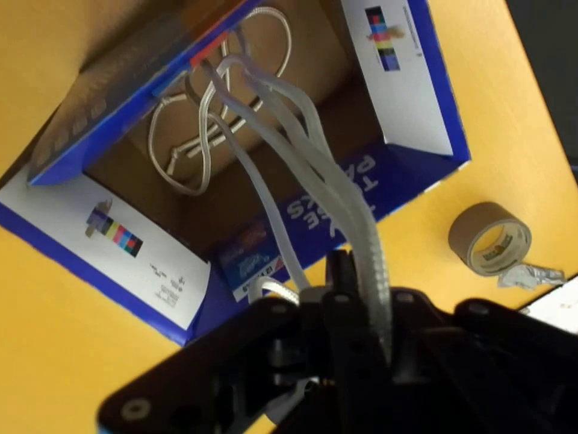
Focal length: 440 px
In this picture, how far from the camera is the surface at (335, 91)?
a. 798 millimetres
b. 290 millimetres
c. 481 millimetres
Answer: c.
From the camera's point of view, is the surface at (547, 153) or the surface at (413, 91) farther away?
a. the surface at (413, 91)
b. the surface at (547, 153)
Answer: b.
What distance separates the surface at (29, 16) from the camera?
a. 387 millimetres
b. 551 millimetres
c. 272 millimetres
Answer: a.
